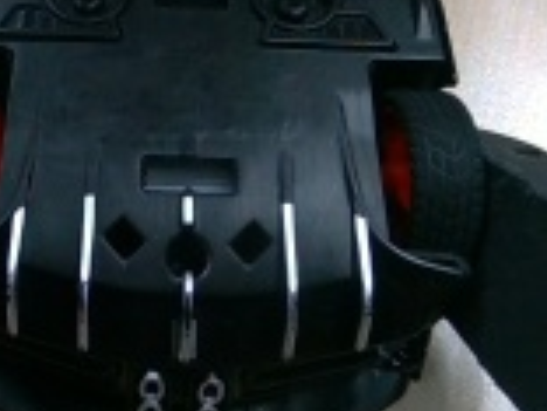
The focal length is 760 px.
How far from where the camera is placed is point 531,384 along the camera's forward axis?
84 millimetres

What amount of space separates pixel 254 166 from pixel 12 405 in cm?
3.9

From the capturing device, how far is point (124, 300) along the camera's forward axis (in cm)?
7.4

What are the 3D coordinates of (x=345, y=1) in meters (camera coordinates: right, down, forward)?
(0.008, -0.024, 0.091)

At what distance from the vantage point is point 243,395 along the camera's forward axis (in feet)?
0.279

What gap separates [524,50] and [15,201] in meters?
0.098

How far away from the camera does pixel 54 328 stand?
75 millimetres

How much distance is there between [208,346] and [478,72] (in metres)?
0.081

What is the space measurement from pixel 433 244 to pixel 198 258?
2.5cm

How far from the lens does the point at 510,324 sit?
86 millimetres

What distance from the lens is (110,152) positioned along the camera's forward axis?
78 millimetres

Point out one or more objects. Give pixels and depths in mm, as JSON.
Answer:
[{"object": "black toy car", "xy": [187, 107], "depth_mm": 81}]

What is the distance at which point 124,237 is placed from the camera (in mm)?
76

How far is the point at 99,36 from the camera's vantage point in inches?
3.26

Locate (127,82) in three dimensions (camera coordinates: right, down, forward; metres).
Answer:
(-0.016, -0.013, 0.082)
